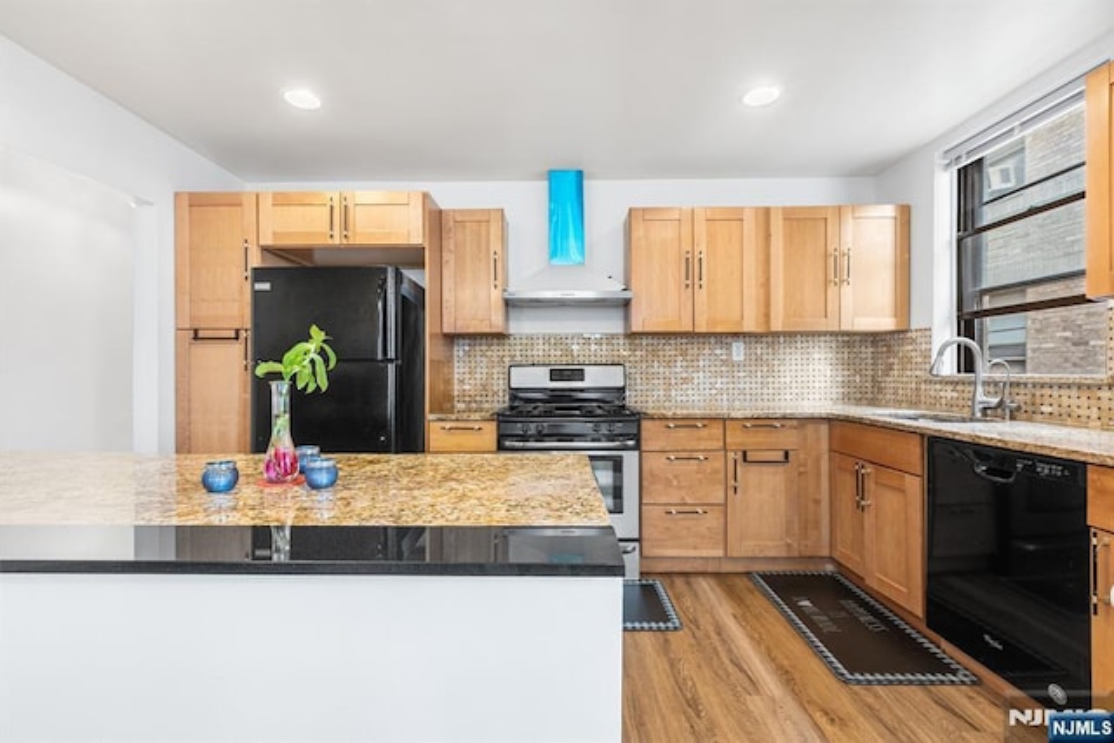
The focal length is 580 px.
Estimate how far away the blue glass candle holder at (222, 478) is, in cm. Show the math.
Edge pixels: (201, 476), (239, 476)
Actual size ≈ 8.8 cm
Size in pixels = 239 − 201 = 38 px
Depth = focal length × actual size ÷ size in pixels = 580 × 8.8 ÷ 38 = 134.3 cm
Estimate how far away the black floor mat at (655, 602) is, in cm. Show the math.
Edge pixels: (622, 622), (681, 622)
Actual size ≈ 28.4 cm
Size in pixels = 681 − 622 = 59 px
Depth = focal length × actual size ÷ size in pixels = 580 × 28.4 ÷ 59 = 279.2 cm
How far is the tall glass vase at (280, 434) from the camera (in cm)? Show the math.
Edge pixels: (280, 379), (280, 483)
Actual size ≈ 25.7 cm
Size in pixels = 483 − 379 = 104 px
Depth = focal length × actual size ÷ size in pixels = 580 × 25.7 ÷ 104 = 143.3 cm
